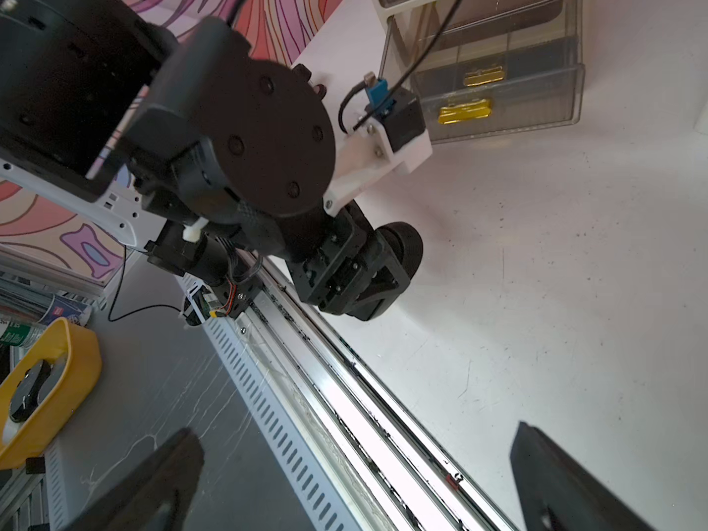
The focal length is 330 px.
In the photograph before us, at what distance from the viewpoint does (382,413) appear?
1.219 ft

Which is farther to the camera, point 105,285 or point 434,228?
point 105,285

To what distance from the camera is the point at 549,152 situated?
1.268 feet

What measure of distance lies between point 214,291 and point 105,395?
28.0 centimetres

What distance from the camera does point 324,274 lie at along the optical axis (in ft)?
0.770

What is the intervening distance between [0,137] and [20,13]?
0.048 meters

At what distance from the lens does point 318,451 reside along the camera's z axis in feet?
1.256

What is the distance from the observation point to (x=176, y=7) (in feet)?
2.003

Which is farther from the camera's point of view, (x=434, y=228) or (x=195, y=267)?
(x=195, y=267)

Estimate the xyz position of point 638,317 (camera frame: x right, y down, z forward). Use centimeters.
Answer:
(25.7, 4.3, 29.5)

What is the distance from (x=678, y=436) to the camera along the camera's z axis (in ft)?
0.846

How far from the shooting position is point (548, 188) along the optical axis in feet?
1.224

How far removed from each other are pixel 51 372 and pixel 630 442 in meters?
0.874

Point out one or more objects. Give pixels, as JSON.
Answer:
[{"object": "white bracket", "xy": [364, 166]}]

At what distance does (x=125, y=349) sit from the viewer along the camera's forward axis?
0.625 m

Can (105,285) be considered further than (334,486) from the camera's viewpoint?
Yes

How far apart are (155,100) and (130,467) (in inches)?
22.56

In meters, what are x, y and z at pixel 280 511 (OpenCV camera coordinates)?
(-0.081, 0.254, 0.378)
